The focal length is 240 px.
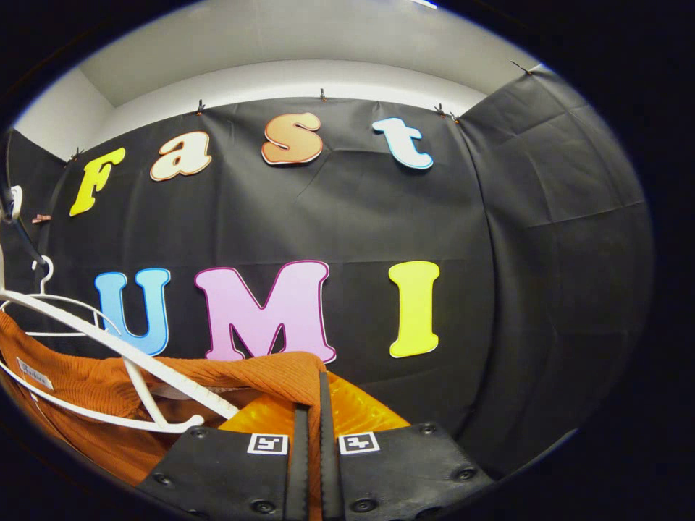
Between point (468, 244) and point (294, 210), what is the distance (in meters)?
0.549

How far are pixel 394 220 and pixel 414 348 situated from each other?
0.402 metres

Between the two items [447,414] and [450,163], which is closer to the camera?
[447,414]

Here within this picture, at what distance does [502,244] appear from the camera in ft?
2.262

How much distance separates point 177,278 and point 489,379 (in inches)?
41.96

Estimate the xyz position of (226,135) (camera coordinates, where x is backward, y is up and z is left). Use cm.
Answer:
(-59.8, 49.0, 38.4)

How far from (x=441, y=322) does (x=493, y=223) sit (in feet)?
1.480

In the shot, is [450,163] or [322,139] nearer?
[322,139]

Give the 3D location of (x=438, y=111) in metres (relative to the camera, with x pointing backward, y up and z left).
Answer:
(-0.864, 0.840, -0.498)

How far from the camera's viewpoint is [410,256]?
62.1 centimetres

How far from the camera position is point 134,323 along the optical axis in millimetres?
423

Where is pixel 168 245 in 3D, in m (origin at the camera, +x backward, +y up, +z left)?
(-0.496, 0.051, 0.487)

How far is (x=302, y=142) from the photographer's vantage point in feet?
2.078

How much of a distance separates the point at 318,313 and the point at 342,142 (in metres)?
0.594

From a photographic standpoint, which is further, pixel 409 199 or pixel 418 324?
pixel 409 199

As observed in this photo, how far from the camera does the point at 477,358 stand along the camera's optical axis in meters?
0.618

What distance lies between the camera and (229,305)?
0.516m

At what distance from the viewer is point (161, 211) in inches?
19.83

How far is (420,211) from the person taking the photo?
66.0cm

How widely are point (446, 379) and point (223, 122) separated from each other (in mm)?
1231

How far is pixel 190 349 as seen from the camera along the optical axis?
463 millimetres
